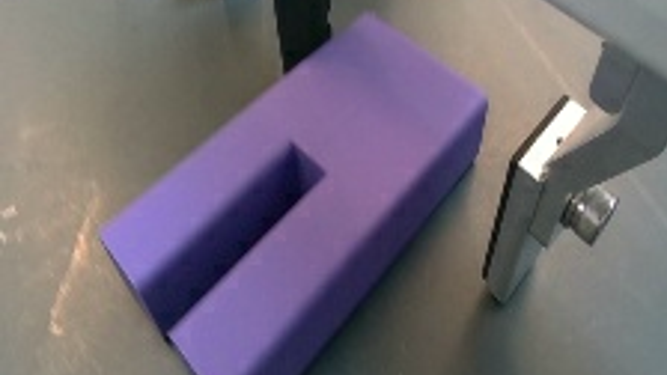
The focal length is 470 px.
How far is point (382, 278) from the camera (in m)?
0.13
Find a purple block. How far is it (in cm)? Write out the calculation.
Position in the image: (314, 150)
Opposite edges: (171, 340), (411, 44)
Apparent span = √((411 − 171)² + (340 − 44)²) = 381 px
Actual span ≈ 10.1 cm
Distance = focal length × actual span ÷ apparent span = 470 × 10.1 ÷ 381 = 12.5 cm
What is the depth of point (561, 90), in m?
0.17
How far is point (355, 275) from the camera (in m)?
0.12
